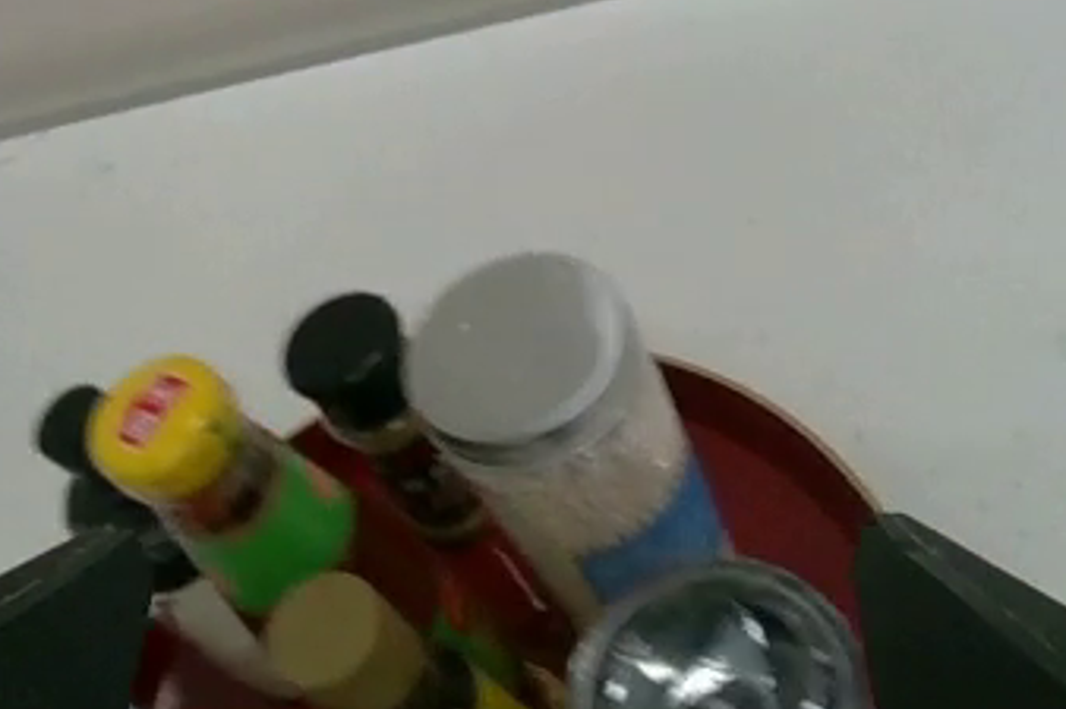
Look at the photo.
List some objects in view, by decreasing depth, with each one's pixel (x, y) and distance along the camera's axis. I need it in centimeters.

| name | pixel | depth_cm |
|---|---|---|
| black cap bottle | [345, 354] | 38.5 |
| clear jar with grey lid | [531, 373] | 30.0 |
| yellow cap green bottle | [260, 518] | 29.2 |

